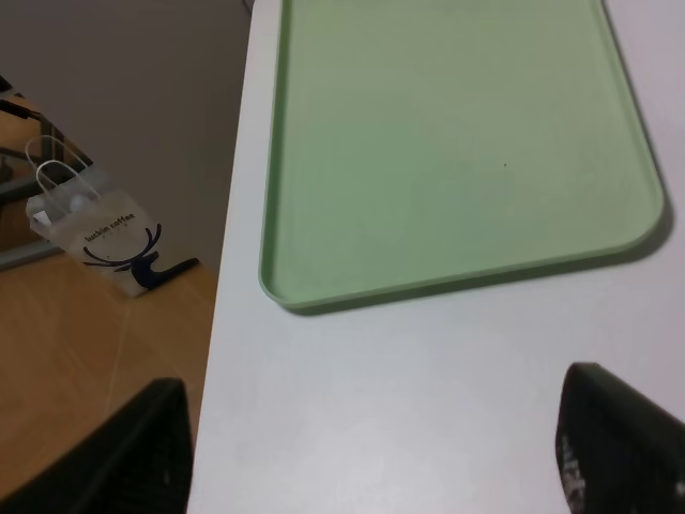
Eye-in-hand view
Q1. Locate the tabletop with one point.
A1. (407, 365)

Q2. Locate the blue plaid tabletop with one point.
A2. No blue plaid tabletop visible

